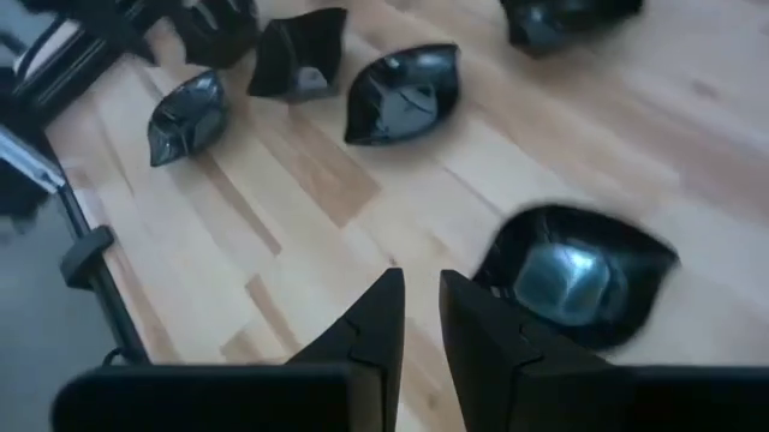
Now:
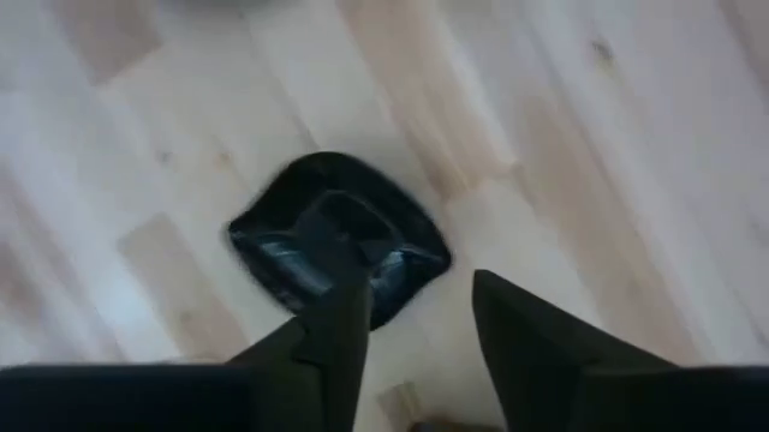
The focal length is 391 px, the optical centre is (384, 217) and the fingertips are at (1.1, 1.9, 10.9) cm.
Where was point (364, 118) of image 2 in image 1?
[543, 186]
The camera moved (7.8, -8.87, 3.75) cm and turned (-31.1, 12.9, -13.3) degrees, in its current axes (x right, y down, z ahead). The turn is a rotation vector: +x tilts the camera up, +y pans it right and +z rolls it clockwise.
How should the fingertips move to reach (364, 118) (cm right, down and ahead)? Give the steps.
Match in image 1: (543, 186)
Lens distortion: small
Corrected for the turn = (543, 186) rotated by (31.1, -12.9, 13.3) degrees = (496, -14)
Shift in x = 496 - 364 = 132 px
Pixels from centre = 496 - 384 = 112 px
Depth = (focal length * move right - pixels from centre * move ahead) / shift = (391 * 7.8 - 112 * 3.75) / 132 = (3049.8 - 420) / 132 = 2629.8 / 132 = 19.9 cm
Right of the camera = (x - centre x) * depth / focal length = (364 - 384) * 19.9 / 391 = -1.0 cm
Down from the camera = (y - centre y) * depth / focal length = (118 - 217) * 19.9 / 391 = -5.0 cm
Offset = (right, down, depth) - fingertips = (-1.0, -5.0, 19.9) - (1.1, 1.9, 10.9) = (-2.1, -6.9, 9.0) cm
Between the fingers? no
